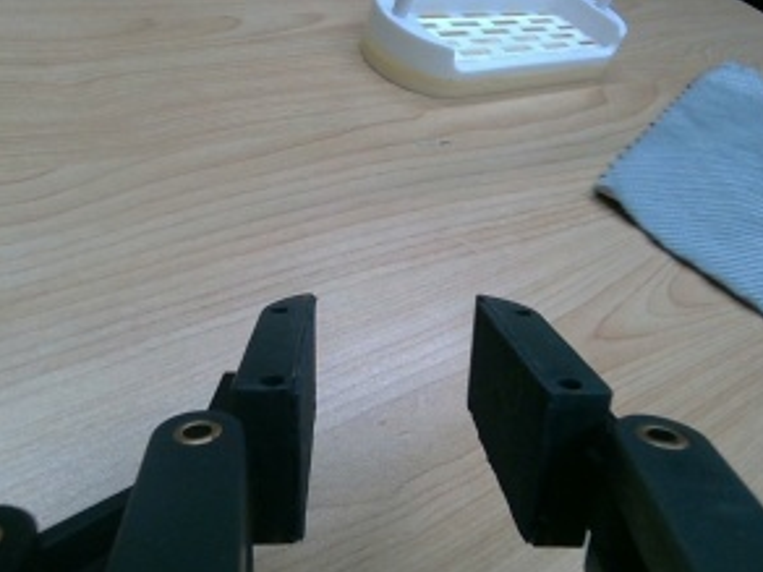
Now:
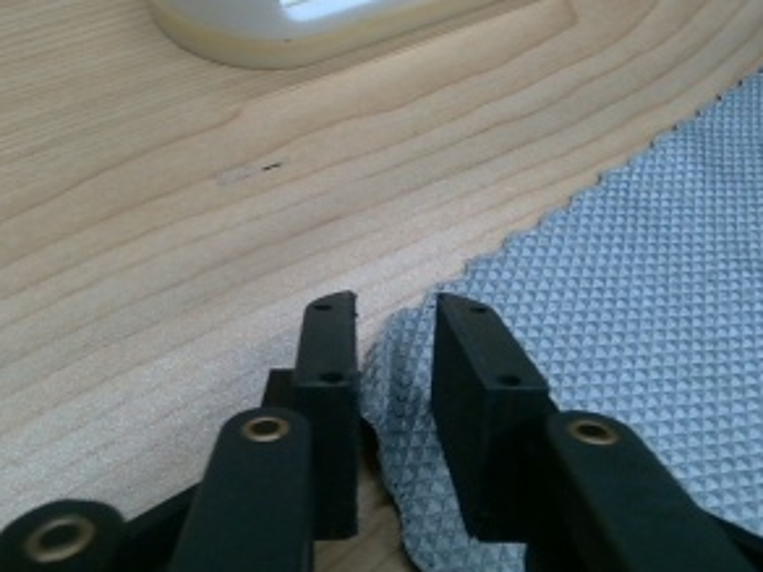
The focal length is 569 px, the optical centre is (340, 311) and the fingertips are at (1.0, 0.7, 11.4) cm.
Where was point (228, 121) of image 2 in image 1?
[417, 117]
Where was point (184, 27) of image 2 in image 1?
[390, 65]
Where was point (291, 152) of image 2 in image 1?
[454, 138]
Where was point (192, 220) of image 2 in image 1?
[407, 159]
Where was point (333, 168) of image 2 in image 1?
[478, 149]
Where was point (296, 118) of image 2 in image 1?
[454, 123]
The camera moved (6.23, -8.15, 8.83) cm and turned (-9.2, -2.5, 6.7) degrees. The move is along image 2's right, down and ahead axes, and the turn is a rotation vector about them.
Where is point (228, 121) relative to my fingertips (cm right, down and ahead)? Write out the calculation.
In image 1: (417, 117)
Lens distortion: small
Without the rotation = (417, 117) rotated by (9.2, 2.5, -6.7) degrees = (418, -3)
Shift in x = 418 - 228 = 190 px
Pixels from centre = 418 - 340 = 78 px
Depth = (focal length · move right - pixels from centre · move ahead) / shift = (569 · 6.23 - 78 · 8.83) / 190 = (3544.87 - 688.74) / 190 = 2856.13 / 190 = 15.0 cm
Right of the camera = (x - centre x) · depth / focal length = (228 - 340) · 15.0 / 569 = -3.0 cm
Down from the camera = (y - centre y) · depth / focal length = (121 - 311) · 15.0 / 569 = -5.0 cm
From the fingertips = (right, down, depth) - fingertips = (-3.0, -5.0, 15.0) - (1.0, 0.7, 11.4) = (-4.0, -5.7, 3.6) cm
If I closed now, would that point be between the fingertips? no
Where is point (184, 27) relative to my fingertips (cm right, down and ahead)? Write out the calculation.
In image 1: (390, 65)
Lens distortion: small
Without the rotation = (390, 65) rotated by (9.2, 2.5, -6.7) degrees = (383, -60)
Shift in x = 383 - 184 = 199 px
Pixels from centre = 383 - 340 = 43 px
Depth = (focal length · move right - pixels from centre · move ahead) / shift = (569 · 6.23 - 43 · 8.83) / 199 = (3544.87 - 379.69) / 199 = 3165.18 / 199 = 15.9 cm
Right of the camera = (x - centre x) · depth / focal length = (184 - 340) · 15.9 / 569 = -4.4 cm
Down from the camera = (y - centre y) · depth / focal length = (27 - 311) · 15.9 / 569 = -7.9 cm
From the fingertips = (right, down, depth) - fingertips = (-4.4, -7.9, 15.9) - (1.0, 0.7, 11.4) = (-5.4, -8.6, 4.5) cm
If I closed now, would that point be between the fingertips? no
